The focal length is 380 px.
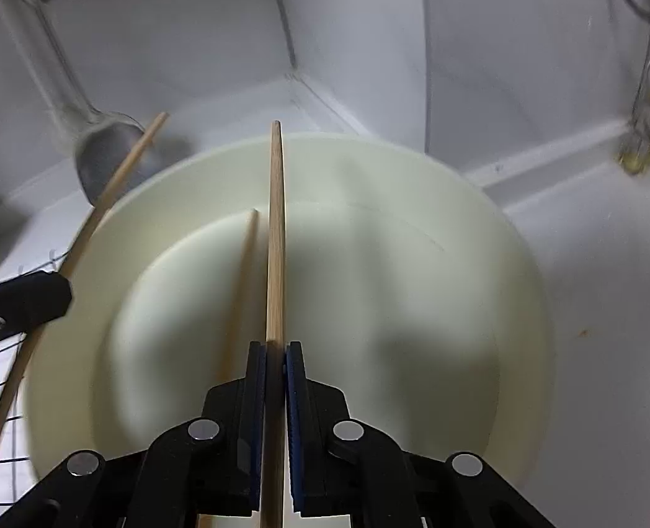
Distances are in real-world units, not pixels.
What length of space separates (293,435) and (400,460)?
1.01 inches

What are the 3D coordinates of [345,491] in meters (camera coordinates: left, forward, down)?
(-0.006, 0.068, 0.046)

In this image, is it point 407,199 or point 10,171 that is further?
point 10,171

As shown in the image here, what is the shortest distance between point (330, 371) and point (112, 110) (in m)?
0.375

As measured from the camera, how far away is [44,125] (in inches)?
13.15

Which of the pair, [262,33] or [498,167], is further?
[262,33]

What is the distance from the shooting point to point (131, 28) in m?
0.311

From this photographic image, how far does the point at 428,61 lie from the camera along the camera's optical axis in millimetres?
192

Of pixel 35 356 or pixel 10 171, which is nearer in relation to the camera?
pixel 35 356

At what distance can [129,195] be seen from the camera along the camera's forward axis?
0.800 ft

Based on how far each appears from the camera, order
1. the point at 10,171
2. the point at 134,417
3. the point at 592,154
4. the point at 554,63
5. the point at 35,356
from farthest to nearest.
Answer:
the point at 10,171 → the point at 592,154 → the point at 554,63 → the point at 134,417 → the point at 35,356

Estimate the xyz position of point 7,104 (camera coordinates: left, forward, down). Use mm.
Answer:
(351, 292, -187)

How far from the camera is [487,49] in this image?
0.648ft

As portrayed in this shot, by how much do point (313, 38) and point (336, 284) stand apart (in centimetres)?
25.5

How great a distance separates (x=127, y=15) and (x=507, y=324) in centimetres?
43.5

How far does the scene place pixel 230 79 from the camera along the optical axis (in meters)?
0.405

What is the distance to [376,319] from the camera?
230 mm

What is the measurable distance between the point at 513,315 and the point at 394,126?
0.160m

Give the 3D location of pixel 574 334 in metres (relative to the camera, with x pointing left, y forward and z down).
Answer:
(-0.180, 0.227, 0.048)

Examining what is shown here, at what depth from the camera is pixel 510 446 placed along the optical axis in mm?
147

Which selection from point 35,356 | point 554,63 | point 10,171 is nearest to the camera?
point 35,356

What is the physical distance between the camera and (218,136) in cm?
42.4

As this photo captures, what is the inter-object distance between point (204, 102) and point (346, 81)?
18.9 cm
